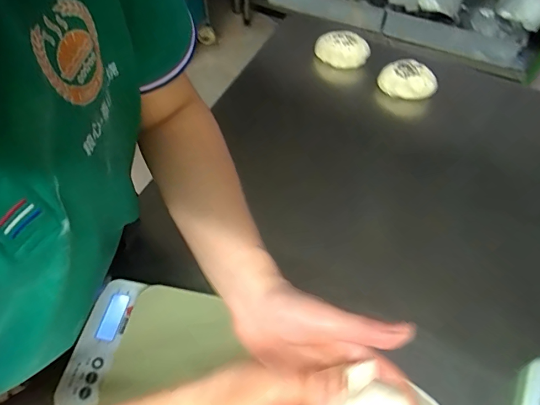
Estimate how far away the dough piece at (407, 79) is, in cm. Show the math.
Opposite edges: (376, 79), (437, 79)
Physical size: about 10.0 cm
Apparent size = 437 - 376 = 61 px
Focal length: about 410 px
Distance from the camera = focal length * physical size / apparent size = 410 * 10.0 / 61 = 67.2 cm
